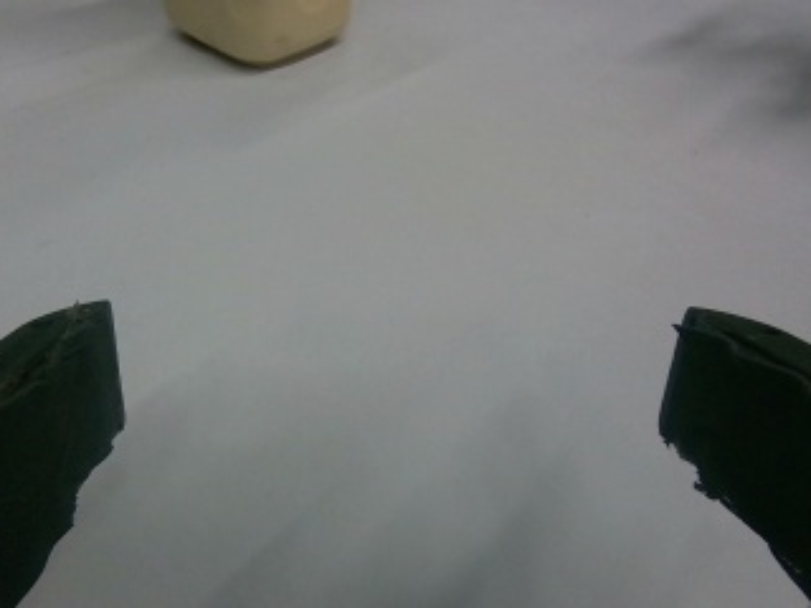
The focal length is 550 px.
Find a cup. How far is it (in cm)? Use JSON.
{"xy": [259, 29], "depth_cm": 26.2}
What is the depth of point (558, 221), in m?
0.217
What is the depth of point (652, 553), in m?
0.133
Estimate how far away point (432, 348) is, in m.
0.170
